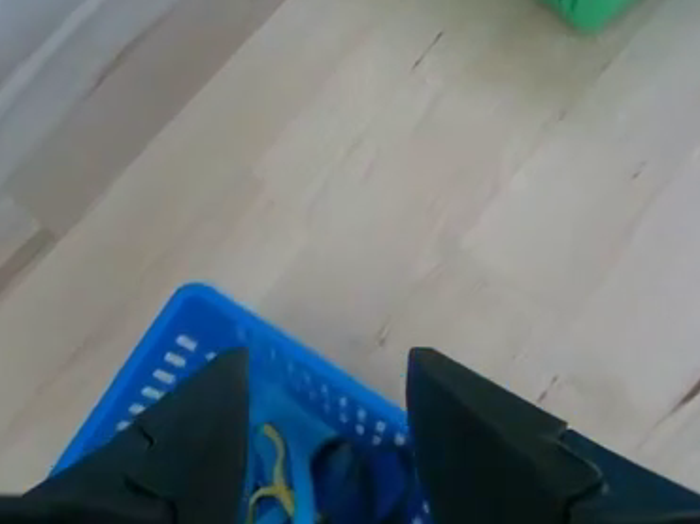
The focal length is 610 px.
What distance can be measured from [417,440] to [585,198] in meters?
0.186

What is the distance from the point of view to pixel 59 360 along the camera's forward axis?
0.254m

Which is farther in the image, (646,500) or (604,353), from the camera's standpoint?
(604,353)

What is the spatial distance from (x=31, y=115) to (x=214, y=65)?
99 millimetres

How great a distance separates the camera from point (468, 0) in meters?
0.291

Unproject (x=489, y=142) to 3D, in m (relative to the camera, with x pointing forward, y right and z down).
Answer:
(0.269, 0.058, -0.051)

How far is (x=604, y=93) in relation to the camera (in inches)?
10.66

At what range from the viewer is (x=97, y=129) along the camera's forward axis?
28.8 centimetres

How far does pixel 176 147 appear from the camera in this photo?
0.923ft

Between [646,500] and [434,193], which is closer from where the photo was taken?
[646,500]

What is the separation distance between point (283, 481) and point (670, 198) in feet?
0.602

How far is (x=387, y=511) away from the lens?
20.2 centimetres

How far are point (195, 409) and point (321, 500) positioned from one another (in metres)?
0.153

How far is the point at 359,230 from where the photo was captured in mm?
261

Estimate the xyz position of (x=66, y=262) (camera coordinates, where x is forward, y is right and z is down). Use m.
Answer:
(0.268, -0.131, 0.000)

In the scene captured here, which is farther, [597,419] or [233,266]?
[233,266]

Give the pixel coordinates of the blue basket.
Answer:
[210,349]

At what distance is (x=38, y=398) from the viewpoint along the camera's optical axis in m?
0.250
